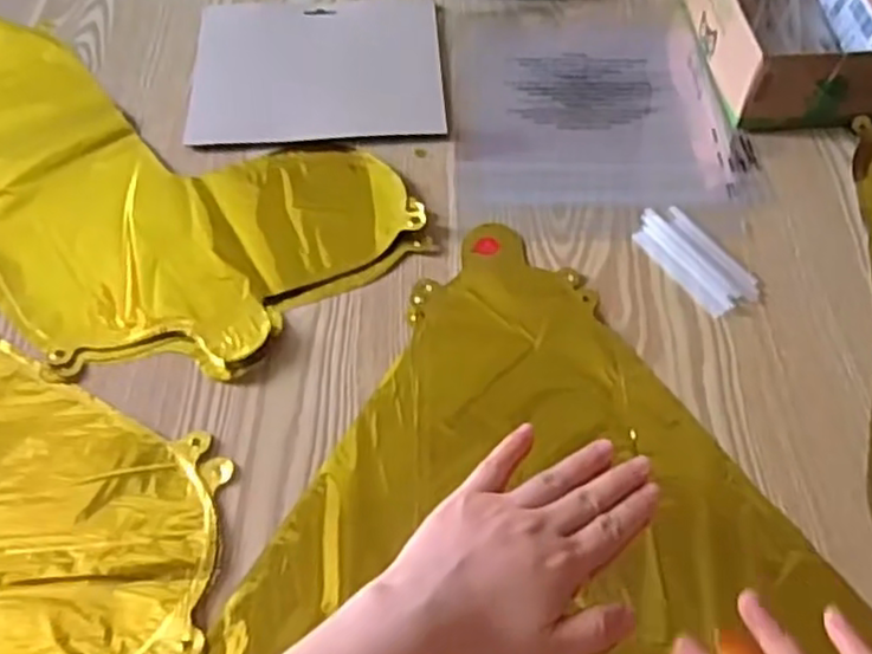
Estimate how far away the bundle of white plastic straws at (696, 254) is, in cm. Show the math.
Endpoints: (647, 208), (754, 303)
Real size ≈ 9.4 cm
Apparent size = sqrt((754 - 647)^2 + (303 - 208)^2) = 143 px
Focal length ≈ 810 px
Depth = focal length * real size / apparent size = 810 * 9.4 / 143 = 53.2 cm
